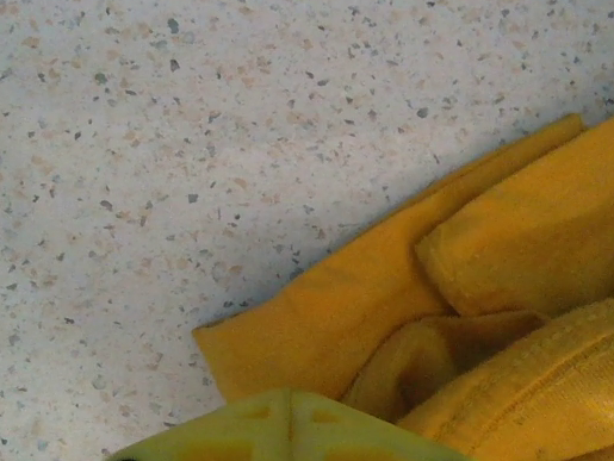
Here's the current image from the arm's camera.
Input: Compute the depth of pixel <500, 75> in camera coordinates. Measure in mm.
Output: 147
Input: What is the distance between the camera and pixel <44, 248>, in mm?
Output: 133
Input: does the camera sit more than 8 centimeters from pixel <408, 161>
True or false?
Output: True
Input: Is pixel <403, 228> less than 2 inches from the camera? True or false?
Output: False
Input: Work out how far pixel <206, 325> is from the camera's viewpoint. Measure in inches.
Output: 5.4
